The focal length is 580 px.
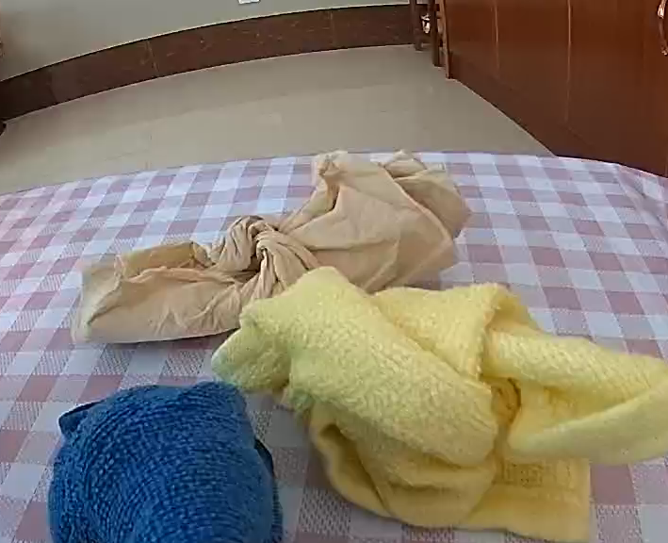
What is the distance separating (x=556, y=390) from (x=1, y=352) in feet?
0.71

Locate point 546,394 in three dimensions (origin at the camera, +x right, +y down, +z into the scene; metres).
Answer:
(0.051, 0.025, 0.129)

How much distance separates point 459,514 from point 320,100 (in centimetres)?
183.9

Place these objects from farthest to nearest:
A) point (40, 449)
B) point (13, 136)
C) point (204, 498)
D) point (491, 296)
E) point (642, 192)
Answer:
point (13, 136) → point (642, 192) → point (40, 449) → point (491, 296) → point (204, 498)

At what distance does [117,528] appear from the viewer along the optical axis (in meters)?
0.09

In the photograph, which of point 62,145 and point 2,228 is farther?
point 62,145

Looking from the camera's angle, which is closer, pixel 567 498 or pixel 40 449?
pixel 567 498

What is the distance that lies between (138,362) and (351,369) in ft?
0.35

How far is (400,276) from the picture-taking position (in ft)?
0.69

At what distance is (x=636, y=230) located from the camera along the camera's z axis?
26.6 centimetres

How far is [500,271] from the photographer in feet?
0.78

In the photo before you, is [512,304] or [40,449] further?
[40,449]

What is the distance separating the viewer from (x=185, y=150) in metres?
1.61

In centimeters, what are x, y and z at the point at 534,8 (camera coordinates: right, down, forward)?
(54.6, -68.9, 132.0)

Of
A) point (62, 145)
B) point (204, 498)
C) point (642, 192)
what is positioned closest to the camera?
point (204, 498)

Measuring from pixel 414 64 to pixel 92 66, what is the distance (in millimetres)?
1313

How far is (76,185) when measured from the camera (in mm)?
358

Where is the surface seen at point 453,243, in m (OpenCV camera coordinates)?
(0.044, -0.011, 0.208)

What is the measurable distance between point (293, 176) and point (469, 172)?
98 millimetres

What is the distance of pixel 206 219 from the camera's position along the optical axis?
11.56 inches

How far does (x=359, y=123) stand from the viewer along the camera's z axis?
166.4 cm

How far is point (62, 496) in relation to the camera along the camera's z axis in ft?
0.35

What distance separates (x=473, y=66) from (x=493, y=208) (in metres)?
1.71
